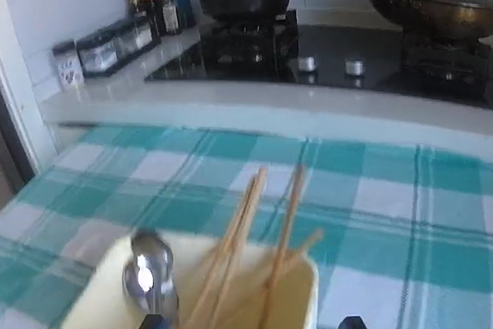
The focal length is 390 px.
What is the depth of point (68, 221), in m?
0.532
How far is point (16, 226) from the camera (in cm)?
53.8
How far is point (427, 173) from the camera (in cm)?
52.5
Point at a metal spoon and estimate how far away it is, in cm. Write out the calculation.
Location: (149, 285)
Edges: (123, 280), (171, 274)
Apparent size = sqrt((171 - 123)**2 + (280 - 274)**2) = 48 px
Physical size ~ 4.0 cm
Depth = focal length * physical size / apparent size = 390 * 4.0 / 48 = 32.5 cm
